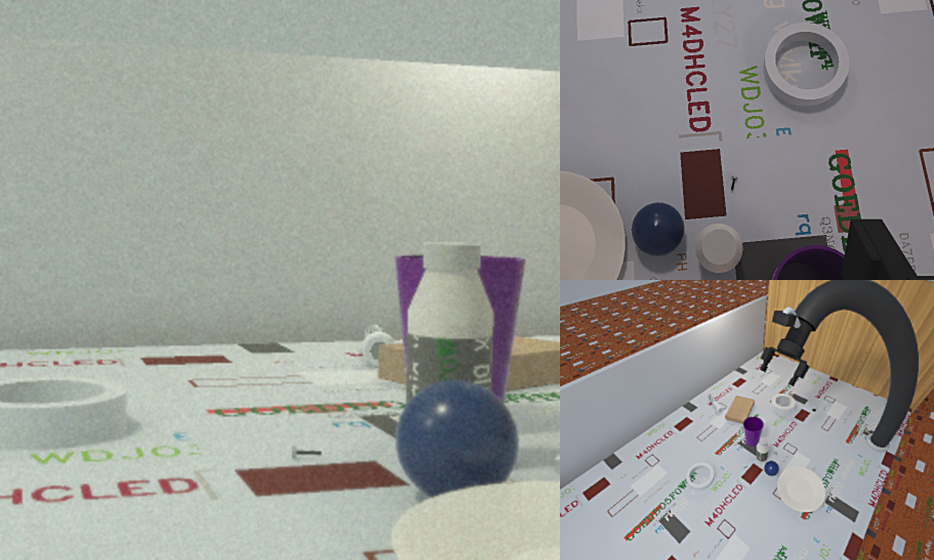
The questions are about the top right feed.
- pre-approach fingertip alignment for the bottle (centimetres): 1.7 to the right / 17.1 down
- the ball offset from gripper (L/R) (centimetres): 4.2 to the left
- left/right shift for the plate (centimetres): 14.6 to the left
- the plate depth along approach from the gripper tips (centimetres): 31.4
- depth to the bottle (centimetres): 39.2
